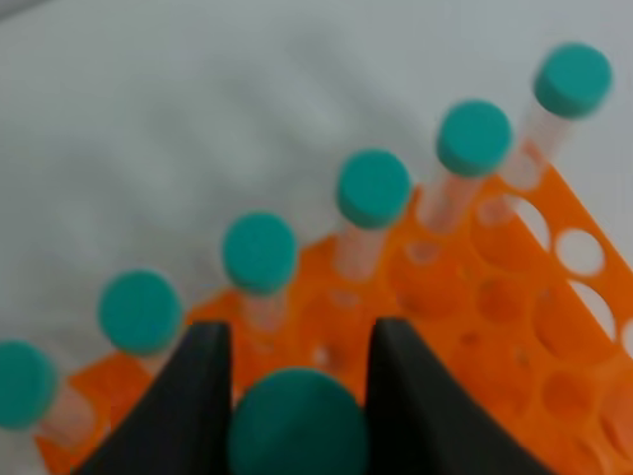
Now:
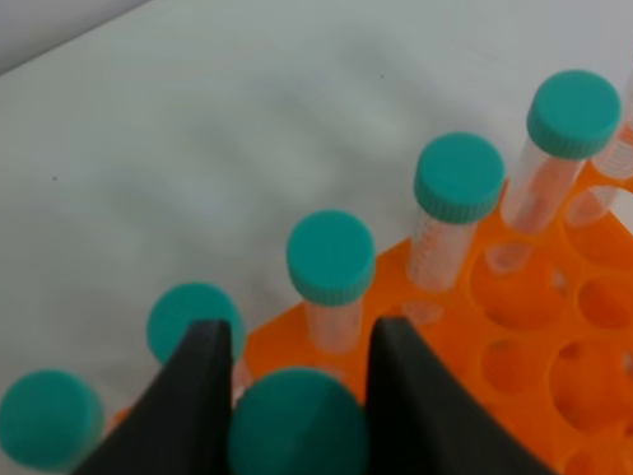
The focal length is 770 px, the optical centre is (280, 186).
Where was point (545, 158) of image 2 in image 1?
[449, 175]
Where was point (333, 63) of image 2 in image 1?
[279, 56]
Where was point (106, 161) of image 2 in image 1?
[61, 137]
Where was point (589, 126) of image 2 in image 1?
[484, 152]
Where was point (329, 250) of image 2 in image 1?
[258, 249]
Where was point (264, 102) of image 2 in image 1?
[213, 90]
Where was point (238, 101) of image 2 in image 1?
[189, 87]
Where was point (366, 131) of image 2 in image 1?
[305, 123]
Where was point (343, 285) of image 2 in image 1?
[268, 280]
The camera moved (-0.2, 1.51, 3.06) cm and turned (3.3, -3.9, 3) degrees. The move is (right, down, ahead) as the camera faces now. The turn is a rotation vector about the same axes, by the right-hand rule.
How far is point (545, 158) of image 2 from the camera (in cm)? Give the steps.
In image 1: (449, 175)
Lens distortion: small
Corrected for the turn = (449, 175) rotated by (-3.3, 3.9, -3) degrees = (505, 209)
Shift in y = 209 - 158 = 51 px
Pixels from centre = 209 - 186 = 23 px
Depth = (focal length × move down - pixels from centre × move ahead) / shift = (770 × 1.51 - 23 × 3.06) / 51 = (1162.7 - 70.38) / 51 = 1092.32 / 51 = 21.4 cm
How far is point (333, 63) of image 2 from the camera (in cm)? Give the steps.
In image 1: (279, 56)
Lens distortion: small
Corrected for the turn = (279, 56) rotated by (-3.3, 3.9, -3) degrees = (326, 100)
Shift in y = 100 - 63 = 37 px
Pixels from centre = 100 - 186 = -86 px
Depth = (focal length × move down - pixels from centre × move ahead) / shift = (770 × 1.51 - (-86) × 3.06) / 37 = (1162.7 - (-263.16)) / 37 = 1425.86 / 37 = 38.5 cm
